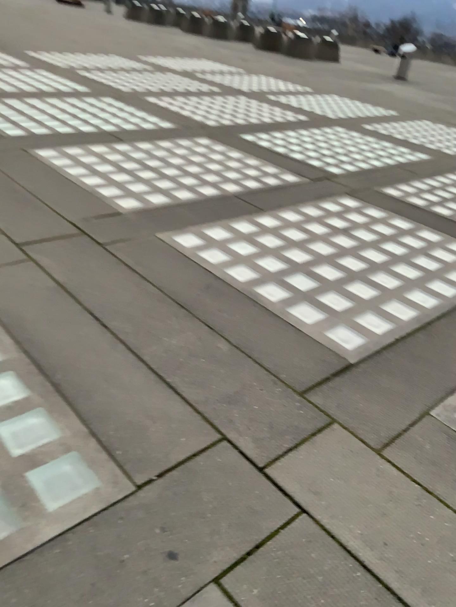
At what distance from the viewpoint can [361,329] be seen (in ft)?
9.12

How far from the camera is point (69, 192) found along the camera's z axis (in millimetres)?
4059

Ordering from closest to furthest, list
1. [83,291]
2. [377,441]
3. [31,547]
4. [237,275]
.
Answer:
[31,547] < [377,441] < [83,291] < [237,275]

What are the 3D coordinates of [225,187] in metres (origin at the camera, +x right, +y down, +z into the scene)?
(-0.01, -1.00, 4.60)

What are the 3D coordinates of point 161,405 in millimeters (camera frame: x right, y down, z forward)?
(-269, 446, 2076)

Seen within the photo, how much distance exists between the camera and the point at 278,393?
2.23 meters

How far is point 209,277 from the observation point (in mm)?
3098

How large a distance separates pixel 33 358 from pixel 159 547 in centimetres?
106

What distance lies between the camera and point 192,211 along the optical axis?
3998mm

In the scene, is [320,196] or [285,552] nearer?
[285,552]

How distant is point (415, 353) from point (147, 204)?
2.36 m

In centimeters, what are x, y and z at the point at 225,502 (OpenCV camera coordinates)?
(-1, 69, 170)

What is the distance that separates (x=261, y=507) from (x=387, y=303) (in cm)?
177

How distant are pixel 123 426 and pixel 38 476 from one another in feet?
1.17

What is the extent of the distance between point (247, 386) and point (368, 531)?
78 centimetres

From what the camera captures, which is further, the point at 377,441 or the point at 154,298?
the point at 154,298

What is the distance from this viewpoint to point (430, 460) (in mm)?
1987

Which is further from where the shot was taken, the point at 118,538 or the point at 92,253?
the point at 92,253

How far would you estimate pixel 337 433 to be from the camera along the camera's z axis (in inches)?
81.0

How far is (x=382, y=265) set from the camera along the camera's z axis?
11.8 ft

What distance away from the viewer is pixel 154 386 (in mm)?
2172

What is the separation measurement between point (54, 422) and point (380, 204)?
3849 millimetres

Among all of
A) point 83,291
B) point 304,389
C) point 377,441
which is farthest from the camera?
point 83,291
